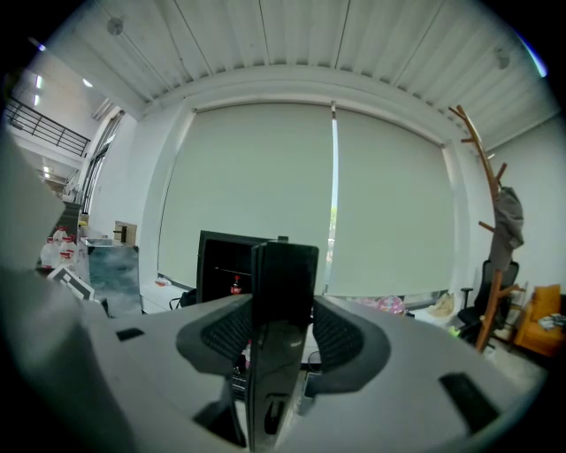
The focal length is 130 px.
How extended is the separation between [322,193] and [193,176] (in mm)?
1281

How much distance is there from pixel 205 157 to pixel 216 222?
72.6 cm

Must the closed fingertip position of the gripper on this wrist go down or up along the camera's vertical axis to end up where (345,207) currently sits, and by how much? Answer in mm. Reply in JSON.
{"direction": "up", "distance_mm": 228}

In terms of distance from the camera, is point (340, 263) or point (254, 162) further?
point (254, 162)

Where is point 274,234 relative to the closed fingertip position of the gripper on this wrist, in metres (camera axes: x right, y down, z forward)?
(-0.071, -0.001, 0.963)

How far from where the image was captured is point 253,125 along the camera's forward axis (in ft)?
3.823

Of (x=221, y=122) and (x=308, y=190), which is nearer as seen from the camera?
(x=308, y=190)

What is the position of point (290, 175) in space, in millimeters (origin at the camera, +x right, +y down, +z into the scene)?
(54, -454, 1098)

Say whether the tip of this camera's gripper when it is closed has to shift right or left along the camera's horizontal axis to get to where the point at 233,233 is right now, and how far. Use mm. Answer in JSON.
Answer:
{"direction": "left", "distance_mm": 429}

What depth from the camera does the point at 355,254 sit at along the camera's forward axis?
1015 mm

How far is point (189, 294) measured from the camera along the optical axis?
2.872ft

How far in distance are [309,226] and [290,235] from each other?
17.5 cm

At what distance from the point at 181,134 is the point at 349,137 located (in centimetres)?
191.8

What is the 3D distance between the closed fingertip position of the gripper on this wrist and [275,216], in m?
0.988

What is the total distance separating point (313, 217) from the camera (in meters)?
1.060

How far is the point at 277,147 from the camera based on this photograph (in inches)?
44.34

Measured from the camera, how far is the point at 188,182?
1164 millimetres

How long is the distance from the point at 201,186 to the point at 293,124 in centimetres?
110.1

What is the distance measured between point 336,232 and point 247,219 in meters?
0.743

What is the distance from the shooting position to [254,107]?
1.188 m

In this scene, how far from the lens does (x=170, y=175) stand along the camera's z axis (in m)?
1.186

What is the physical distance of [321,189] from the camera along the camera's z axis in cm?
107.2

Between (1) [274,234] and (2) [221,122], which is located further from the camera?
(2) [221,122]

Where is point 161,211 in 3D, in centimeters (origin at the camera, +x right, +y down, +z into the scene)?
(-135.2, -19.2, 115.4)

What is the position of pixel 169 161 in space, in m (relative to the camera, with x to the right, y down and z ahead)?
(-1.299, -0.759, 1.135)
